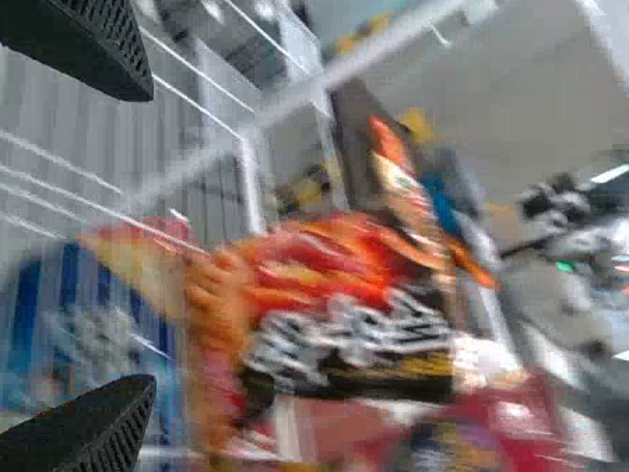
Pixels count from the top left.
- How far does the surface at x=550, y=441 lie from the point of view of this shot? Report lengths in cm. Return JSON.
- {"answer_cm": 30.6}
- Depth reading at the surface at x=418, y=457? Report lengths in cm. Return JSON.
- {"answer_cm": 30.6}
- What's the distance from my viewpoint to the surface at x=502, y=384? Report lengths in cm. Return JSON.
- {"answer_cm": 32.6}
